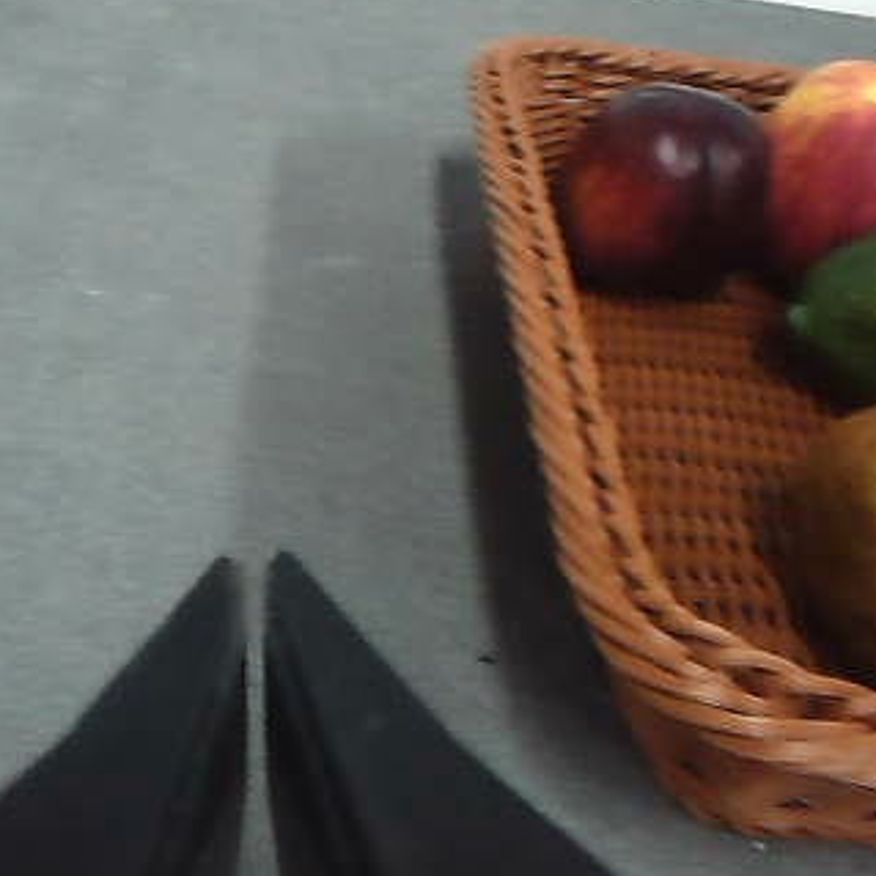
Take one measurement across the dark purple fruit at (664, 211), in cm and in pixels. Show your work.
Physical size ≈ 6.3 cm
Edge pixels: (664, 86), (664, 295)
Size in the image = 295 - 86 = 209 px
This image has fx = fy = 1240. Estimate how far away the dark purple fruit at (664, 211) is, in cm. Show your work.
Distance from the camera = focal length * physical size / size in the image = 1240 * 6.3 / 209 = 37.4 cm
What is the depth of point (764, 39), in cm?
66.2
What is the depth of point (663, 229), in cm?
36.8
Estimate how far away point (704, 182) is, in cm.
36.5
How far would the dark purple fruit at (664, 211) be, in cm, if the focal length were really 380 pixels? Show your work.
Distance from the camera = focal length * physical size / size in the image = 380 * 6.3 / 209 = 11.5 cm
